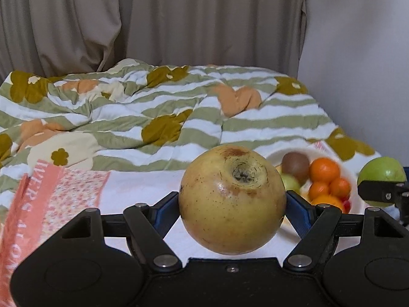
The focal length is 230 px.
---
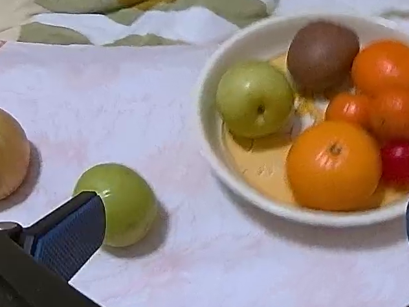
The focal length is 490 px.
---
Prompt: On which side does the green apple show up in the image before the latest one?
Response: right

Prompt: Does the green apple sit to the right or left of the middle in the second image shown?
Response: left

